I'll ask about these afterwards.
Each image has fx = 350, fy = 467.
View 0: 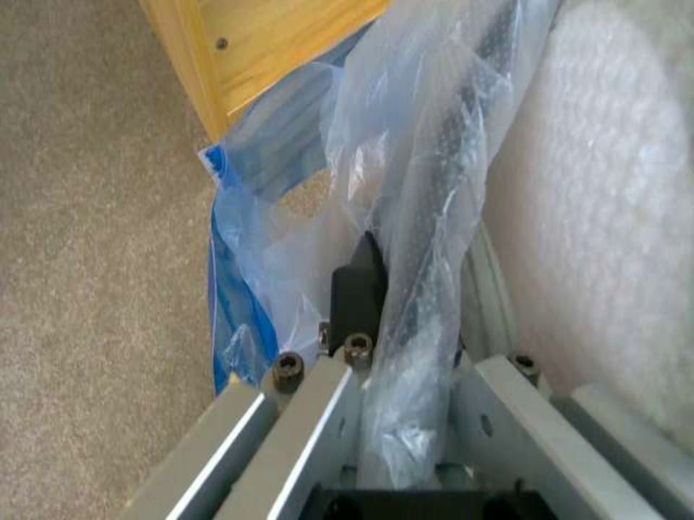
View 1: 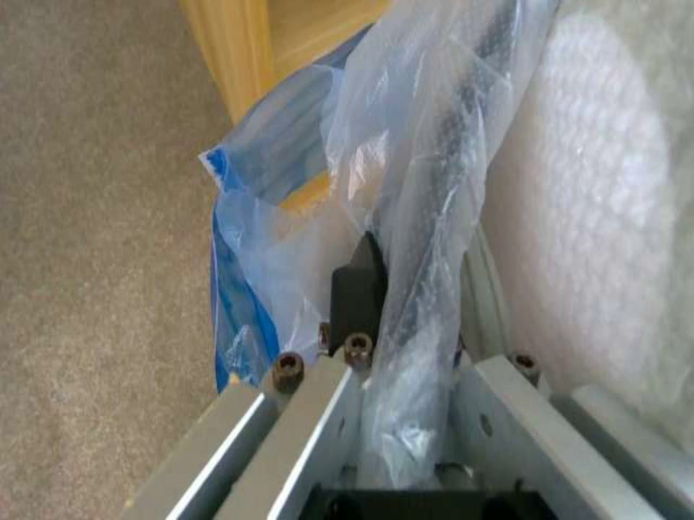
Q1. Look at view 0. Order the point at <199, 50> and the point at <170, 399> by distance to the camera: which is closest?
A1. the point at <199, 50>

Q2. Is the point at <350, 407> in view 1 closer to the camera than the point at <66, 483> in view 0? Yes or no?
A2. yes

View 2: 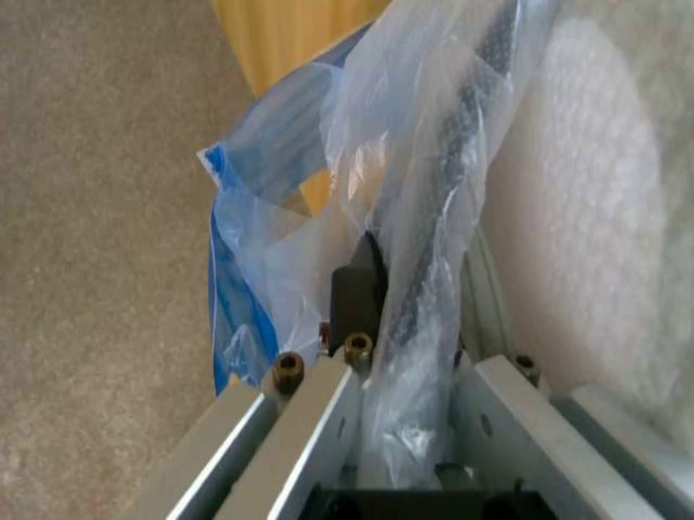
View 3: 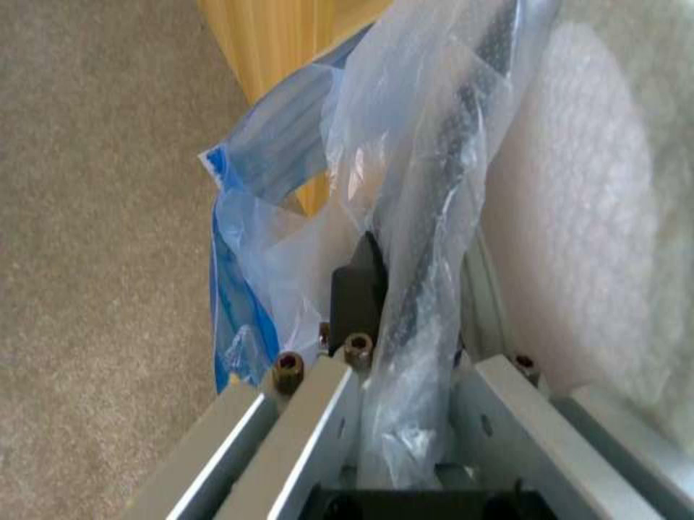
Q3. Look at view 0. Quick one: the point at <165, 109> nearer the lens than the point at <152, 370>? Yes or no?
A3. no

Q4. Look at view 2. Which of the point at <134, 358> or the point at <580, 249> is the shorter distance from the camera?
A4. the point at <580, 249>

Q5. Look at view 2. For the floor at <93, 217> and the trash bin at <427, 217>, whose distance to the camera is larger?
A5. the floor

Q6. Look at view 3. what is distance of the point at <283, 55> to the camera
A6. 35.1 centimetres

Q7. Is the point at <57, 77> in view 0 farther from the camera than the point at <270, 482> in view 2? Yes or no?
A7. yes

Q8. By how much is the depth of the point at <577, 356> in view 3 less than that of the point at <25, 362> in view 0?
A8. 29.1 centimetres

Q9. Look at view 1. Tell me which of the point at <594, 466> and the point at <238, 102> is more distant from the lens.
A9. the point at <238, 102>

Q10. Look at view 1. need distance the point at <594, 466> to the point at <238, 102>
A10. 46.5 centimetres

